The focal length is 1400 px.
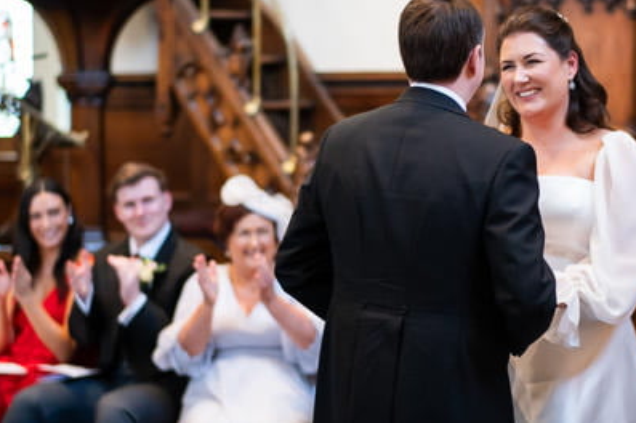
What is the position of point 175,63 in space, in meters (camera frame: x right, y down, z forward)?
(-0.86, -0.89, 8.44)

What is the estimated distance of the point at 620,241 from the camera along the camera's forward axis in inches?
143

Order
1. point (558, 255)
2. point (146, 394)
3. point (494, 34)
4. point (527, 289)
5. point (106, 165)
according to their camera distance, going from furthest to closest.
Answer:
point (106, 165), point (494, 34), point (146, 394), point (558, 255), point (527, 289)

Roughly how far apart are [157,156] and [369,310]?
21.3ft

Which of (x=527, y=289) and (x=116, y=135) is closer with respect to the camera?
(x=527, y=289)

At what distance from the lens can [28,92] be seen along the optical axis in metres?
8.43

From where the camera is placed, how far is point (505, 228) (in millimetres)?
2901

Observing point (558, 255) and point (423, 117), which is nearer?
point (423, 117)

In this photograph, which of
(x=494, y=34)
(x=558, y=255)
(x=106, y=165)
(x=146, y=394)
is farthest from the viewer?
(x=106, y=165)

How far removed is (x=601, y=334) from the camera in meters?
3.68

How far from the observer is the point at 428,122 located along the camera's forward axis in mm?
2999

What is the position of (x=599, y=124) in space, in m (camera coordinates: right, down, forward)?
(0.77, -0.24, 3.81)

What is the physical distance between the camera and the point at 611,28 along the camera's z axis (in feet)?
24.9

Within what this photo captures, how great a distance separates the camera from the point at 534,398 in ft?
12.1

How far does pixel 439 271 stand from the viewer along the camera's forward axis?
2.97m

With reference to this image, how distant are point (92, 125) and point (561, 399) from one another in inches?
242

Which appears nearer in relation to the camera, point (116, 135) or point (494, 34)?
point (494, 34)

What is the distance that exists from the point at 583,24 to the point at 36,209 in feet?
11.2

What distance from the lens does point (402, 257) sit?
9.82ft

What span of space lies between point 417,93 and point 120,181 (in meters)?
2.58

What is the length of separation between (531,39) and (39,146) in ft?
18.3

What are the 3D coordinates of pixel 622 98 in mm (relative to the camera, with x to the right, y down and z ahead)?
(1653, -613, 7530)

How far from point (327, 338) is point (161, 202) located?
2368 mm
